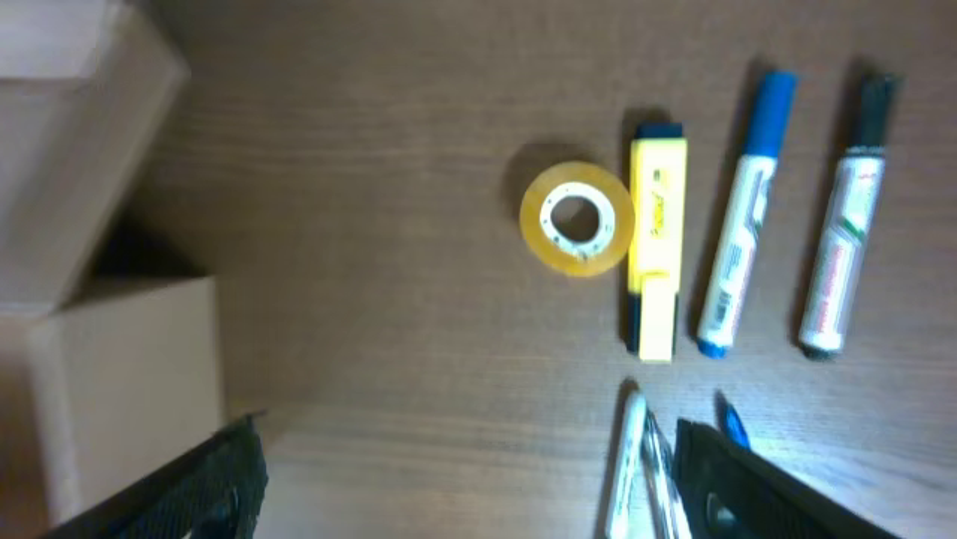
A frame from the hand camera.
- length the yellow highlighter please
Tell me briefly.
- close to 11.7 cm
- how long the Sharpie marker at 775,95 is? Answer in a sentence.
- I make the Sharpie marker at 775,95 about 14.0 cm.
- will need to grip the yellow highlighter, how wide is it
Tell me briefly.
- 2.3 cm or so.
- Please tell me the depth of the Sharpie marker at 775,95 as seen from the camera. Tell me briefly.
- Approximately 22.5 cm.
